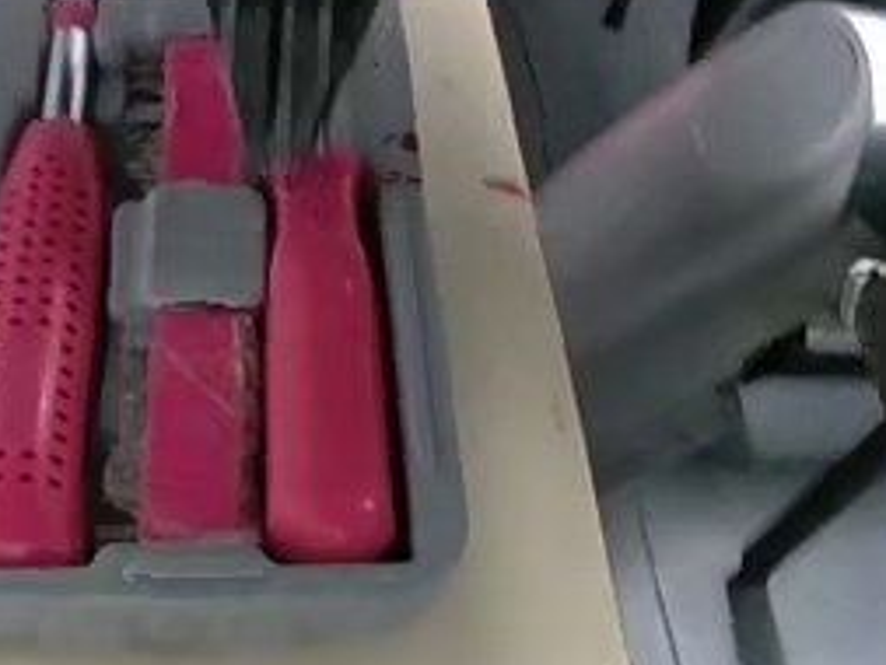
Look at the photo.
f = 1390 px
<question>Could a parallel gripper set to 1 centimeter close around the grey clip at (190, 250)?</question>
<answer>no</answer>
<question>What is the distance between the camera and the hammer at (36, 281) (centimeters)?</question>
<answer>24.2 centimeters</answer>
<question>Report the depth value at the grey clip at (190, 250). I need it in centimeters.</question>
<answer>24.7 centimeters</answer>
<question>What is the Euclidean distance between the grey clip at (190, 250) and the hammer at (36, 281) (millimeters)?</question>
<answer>28 millimeters</answer>
